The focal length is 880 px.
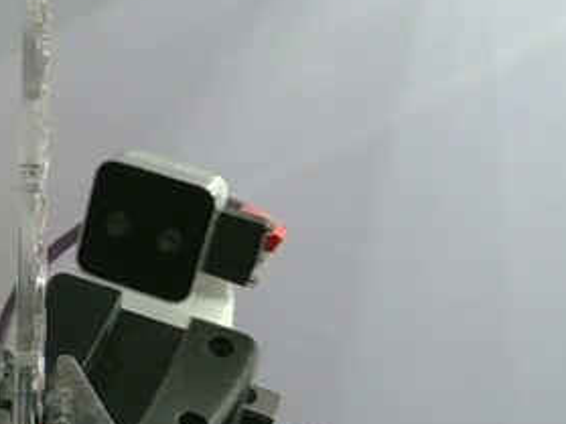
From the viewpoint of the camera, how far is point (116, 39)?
90.5 cm

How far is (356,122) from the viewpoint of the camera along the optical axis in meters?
0.908

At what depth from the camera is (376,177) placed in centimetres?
89.3

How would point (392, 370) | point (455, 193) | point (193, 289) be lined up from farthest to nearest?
1. point (455, 193)
2. point (392, 370)
3. point (193, 289)

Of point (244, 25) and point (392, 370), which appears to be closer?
point (392, 370)

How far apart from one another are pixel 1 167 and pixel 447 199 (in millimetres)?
434

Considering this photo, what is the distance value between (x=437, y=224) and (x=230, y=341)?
2.131 feet

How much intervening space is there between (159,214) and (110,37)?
66.0 centimetres

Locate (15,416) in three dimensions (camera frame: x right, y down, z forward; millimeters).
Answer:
(-33, 25, 104)

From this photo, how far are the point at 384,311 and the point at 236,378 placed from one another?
0.623 metres

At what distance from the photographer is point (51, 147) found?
86.7cm

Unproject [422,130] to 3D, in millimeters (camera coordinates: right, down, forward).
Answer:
(126, -76, 912)

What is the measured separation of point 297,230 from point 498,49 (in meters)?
0.266

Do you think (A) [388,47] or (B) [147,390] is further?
(A) [388,47]

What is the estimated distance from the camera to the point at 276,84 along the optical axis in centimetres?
91.1

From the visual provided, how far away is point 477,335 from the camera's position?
33.88 inches

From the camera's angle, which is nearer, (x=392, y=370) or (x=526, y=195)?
(x=392, y=370)

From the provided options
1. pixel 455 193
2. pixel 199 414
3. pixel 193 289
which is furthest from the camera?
pixel 455 193

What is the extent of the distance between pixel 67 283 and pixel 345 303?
2.014 ft

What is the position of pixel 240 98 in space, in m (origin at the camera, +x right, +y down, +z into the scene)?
(-0.045, -0.113, 0.903)

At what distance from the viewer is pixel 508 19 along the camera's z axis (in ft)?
3.128

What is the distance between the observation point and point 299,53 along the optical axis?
923 mm

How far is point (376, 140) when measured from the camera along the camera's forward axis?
904 millimetres
